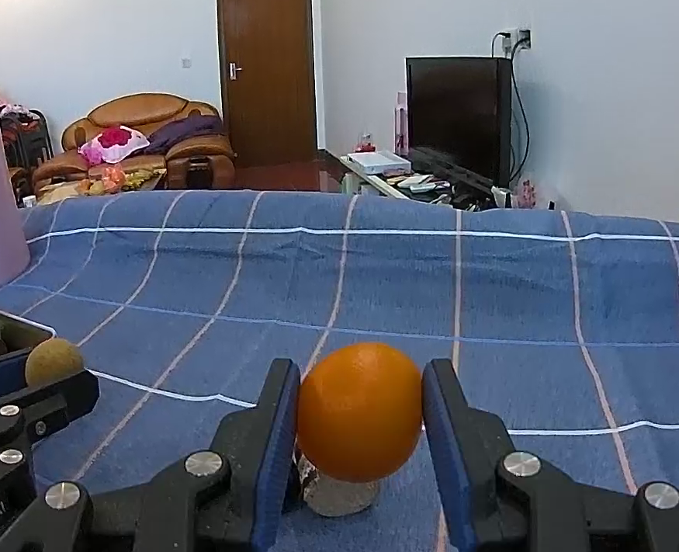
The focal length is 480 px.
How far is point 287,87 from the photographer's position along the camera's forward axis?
4142mm

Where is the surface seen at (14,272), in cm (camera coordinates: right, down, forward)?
(-36.1, 0.2, 44.0)

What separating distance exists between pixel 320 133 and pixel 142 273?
4221 millimetres

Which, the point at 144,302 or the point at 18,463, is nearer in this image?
the point at 18,463

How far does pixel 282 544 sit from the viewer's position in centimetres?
17.7

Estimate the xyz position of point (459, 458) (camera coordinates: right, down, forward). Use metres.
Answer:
(0.022, 0.034, 0.081)

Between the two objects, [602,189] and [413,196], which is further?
[413,196]

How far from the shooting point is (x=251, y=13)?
12.408ft

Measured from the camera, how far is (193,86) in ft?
12.73

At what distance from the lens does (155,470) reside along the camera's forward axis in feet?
0.70

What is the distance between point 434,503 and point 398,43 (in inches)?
105.04

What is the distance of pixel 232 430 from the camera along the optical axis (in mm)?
91

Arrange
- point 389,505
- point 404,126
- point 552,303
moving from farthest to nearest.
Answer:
point 404,126
point 552,303
point 389,505

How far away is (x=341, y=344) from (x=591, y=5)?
1336 millimetres

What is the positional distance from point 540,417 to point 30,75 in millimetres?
4641

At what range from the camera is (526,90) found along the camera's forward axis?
4.873 ft

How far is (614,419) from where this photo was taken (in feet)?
0.73

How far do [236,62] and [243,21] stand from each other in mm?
391

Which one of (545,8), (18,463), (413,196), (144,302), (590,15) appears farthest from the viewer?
(413,196)

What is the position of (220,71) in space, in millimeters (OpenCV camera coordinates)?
(-1079, -1819, 3903)

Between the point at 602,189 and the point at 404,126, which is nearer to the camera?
the point at 602,189

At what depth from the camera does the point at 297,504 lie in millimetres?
193

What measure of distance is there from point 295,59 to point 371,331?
4268 millimetres
